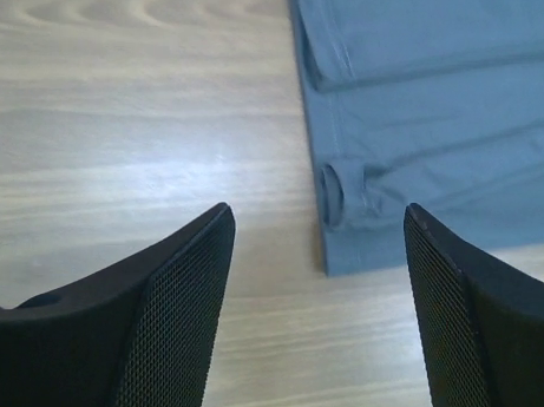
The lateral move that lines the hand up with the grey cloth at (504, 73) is 4.5 inches to the right.
